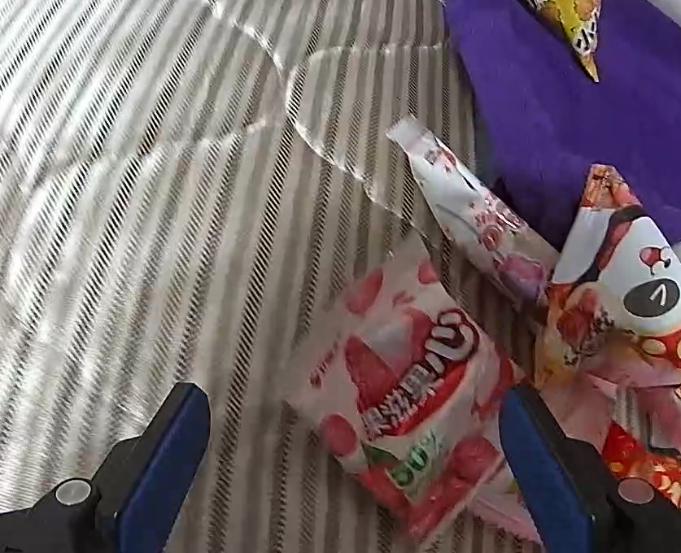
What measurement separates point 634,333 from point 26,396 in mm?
167

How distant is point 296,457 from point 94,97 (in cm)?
13.7

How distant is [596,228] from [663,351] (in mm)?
45

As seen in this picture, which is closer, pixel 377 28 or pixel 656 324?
pixel 656 324

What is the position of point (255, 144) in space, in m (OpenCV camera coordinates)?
(-0.029, -0.046, 0.167)

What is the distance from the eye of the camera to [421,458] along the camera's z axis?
130mm

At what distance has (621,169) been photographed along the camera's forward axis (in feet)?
0.740

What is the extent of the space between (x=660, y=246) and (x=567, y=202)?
4.1cm

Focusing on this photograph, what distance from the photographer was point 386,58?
0.204 m

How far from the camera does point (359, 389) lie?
0.134m

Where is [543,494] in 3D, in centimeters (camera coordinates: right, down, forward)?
(3.8, 4.2, 8.4)

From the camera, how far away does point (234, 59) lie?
178 millimetres

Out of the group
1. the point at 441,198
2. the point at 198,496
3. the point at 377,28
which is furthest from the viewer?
the point at 377,28

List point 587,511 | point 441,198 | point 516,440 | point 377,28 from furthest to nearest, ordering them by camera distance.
point 377,28 > point 441,198 > point 516,440 > point 587,511

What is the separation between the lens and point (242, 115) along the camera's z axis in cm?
17.0

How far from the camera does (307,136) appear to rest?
0.176 meters

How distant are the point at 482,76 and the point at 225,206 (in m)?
0.101

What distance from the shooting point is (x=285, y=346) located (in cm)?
14.6

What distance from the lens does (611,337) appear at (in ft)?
0.406

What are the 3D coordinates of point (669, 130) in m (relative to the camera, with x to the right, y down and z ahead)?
(0.216, -0.095, 0.268)

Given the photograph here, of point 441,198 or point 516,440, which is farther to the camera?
point 441,198

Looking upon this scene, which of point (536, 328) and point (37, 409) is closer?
point (37, 409)

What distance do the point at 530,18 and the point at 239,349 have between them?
0.786 ft
